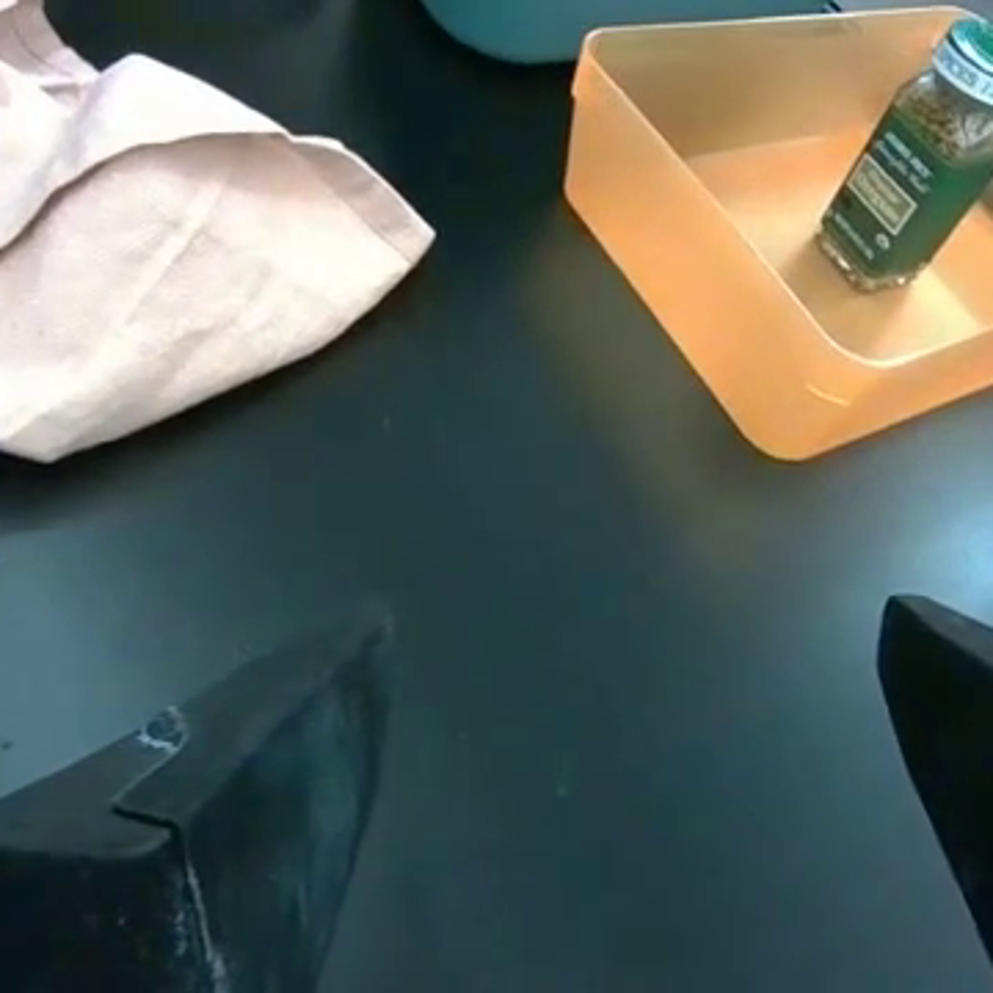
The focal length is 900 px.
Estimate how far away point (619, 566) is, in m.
0.301
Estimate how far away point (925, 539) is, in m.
0.343
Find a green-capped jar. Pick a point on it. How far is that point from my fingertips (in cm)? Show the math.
Where the fingertips would meet: pixel (658, 646), depth ≈ 10.9 cm
Green-capped jar: pixel (944, 139), depth ≈ 35.7 cm
Ahead = object depth - fingertip depth = 35.7 - 10.9 = 24.8 cm
Right of the fingertips ≈ 13.9 cm
Down from the fingertips ≈ -16.1 cm
Distance = √(ahead² + right² + down²) = √(24.8² + 13.9² + (-16.1)²) = 32.7 cm
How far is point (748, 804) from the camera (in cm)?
26.6
